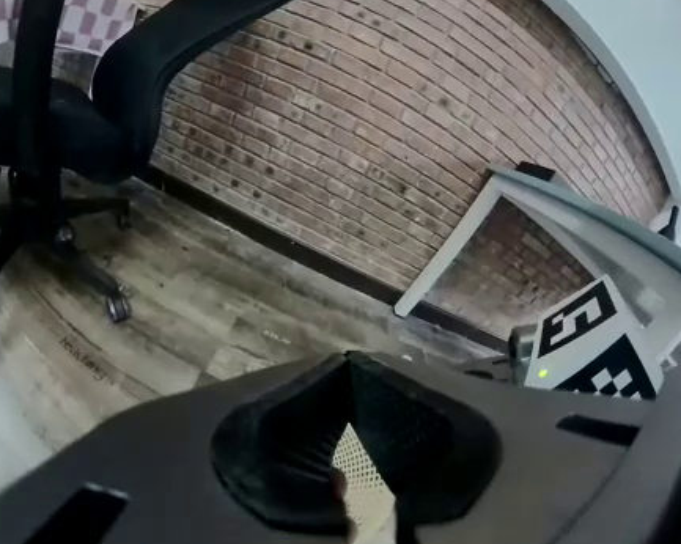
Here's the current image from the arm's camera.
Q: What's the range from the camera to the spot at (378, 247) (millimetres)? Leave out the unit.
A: 981
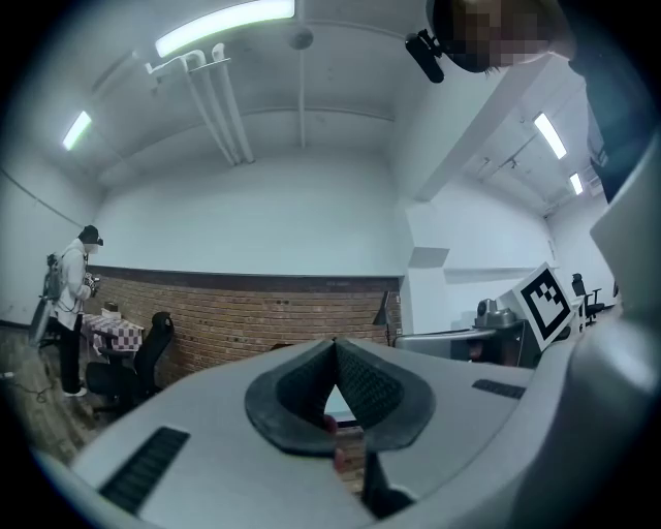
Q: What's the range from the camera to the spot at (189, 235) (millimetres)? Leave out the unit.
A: 1265
